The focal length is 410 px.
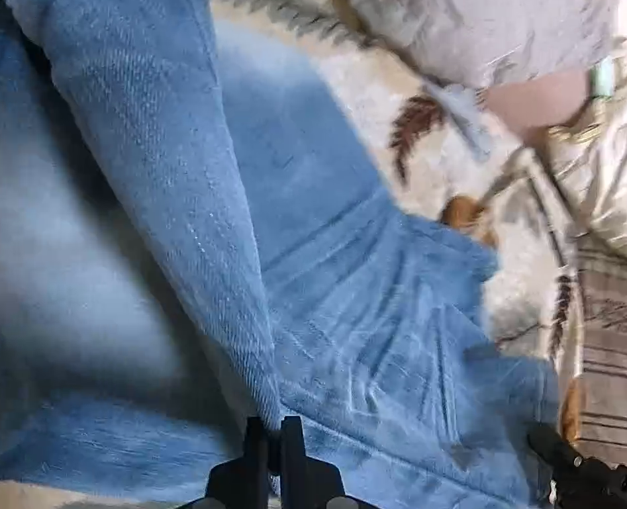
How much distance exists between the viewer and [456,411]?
22.6cm

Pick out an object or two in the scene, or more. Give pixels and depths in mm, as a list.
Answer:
- jeans (114,147): 109 mm

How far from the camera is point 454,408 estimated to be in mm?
226

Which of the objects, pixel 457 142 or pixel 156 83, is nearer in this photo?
pixel 156 83

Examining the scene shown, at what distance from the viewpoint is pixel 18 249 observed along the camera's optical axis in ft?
0.353

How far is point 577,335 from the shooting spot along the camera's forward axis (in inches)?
19.58

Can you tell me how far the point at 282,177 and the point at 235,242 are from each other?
9.7 centimetres

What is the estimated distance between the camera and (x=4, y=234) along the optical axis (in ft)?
0.344

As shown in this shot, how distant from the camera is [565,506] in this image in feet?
0.699

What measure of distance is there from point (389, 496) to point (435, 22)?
1.102ft

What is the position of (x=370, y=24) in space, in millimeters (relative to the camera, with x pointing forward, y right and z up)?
(304, 52, 197)

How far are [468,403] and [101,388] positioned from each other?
0.213m

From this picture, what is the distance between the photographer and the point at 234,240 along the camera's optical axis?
0.118 meters

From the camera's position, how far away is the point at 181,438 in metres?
0.134

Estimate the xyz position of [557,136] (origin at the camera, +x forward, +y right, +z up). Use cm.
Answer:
(51.2, 36.5, 19.0)

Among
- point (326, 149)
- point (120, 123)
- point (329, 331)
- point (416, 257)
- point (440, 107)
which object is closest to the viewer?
point (120, 123)

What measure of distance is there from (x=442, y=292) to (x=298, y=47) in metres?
0.198

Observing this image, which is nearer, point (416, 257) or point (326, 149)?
point (326, 149)
